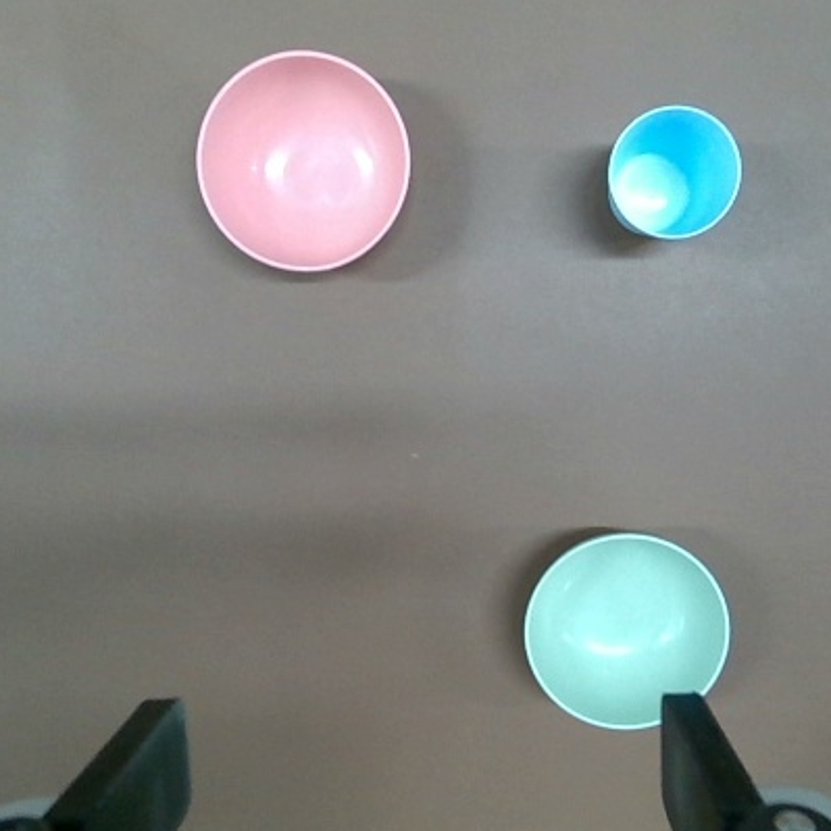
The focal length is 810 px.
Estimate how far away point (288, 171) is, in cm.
53.4
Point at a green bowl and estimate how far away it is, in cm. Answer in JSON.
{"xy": [625, 627], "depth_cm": 57.5}
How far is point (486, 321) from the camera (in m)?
0.558
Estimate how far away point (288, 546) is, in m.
0.583
